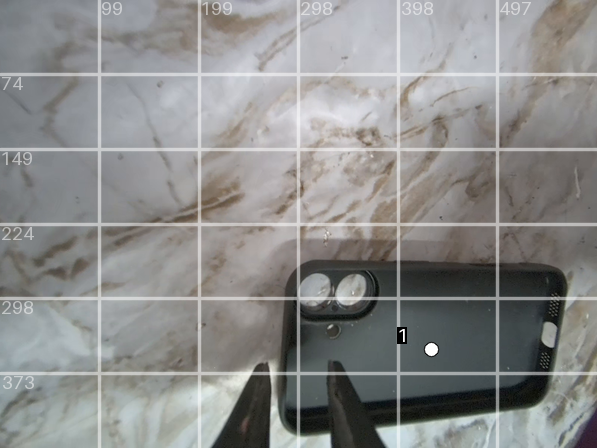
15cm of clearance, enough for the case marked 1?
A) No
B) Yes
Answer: B
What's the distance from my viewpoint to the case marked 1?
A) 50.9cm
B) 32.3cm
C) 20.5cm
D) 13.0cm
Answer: D
